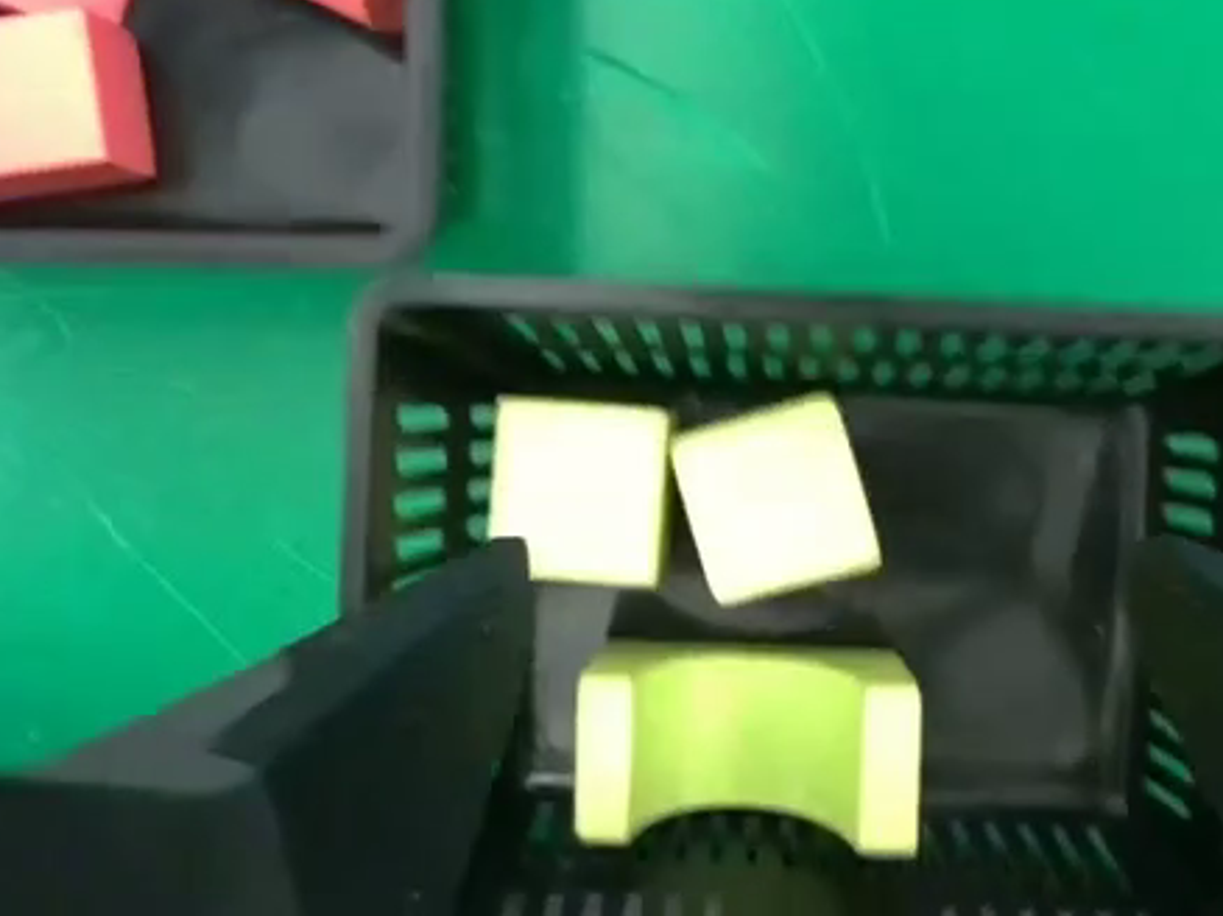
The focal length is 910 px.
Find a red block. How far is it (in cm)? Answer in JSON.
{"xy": [1, 101], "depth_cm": 18.6}
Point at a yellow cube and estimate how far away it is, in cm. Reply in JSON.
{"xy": [579, 484], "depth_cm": 17.6}
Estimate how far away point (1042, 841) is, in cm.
19.7
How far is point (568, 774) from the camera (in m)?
0.207
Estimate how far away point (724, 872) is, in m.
0.182
